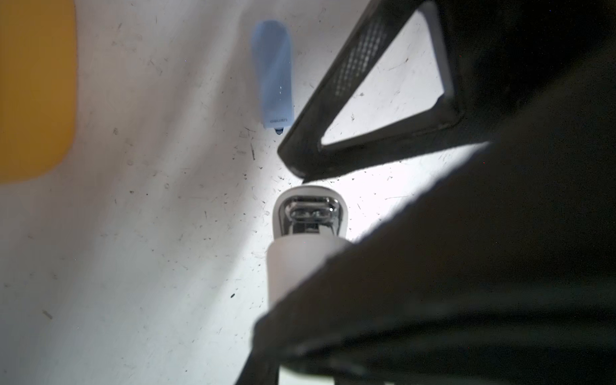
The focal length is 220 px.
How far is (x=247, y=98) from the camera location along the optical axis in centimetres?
16.6

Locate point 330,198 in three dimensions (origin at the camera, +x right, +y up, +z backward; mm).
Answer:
(8, -2, -79)

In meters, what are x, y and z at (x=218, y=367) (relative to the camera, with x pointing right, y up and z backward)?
(-0.075, -0.136, -0.189)

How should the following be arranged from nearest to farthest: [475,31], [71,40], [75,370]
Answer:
[475,31]
[71,40]
[75,370]

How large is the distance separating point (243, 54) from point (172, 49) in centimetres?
4.8

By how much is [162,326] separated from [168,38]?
20.1cm

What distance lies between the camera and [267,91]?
0.453 ft

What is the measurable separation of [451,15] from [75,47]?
0.685 feet

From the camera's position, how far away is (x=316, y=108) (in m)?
0.075

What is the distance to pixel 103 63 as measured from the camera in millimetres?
151

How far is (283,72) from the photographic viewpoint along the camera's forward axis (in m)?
0.135

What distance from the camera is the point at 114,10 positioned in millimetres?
148

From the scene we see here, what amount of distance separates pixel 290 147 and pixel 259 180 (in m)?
0.098

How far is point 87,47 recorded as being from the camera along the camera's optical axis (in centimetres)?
14.9

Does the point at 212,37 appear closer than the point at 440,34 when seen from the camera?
No

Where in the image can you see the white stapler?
[303, 243]

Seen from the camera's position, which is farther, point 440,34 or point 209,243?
point 209,243

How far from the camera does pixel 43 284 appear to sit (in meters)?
0.164
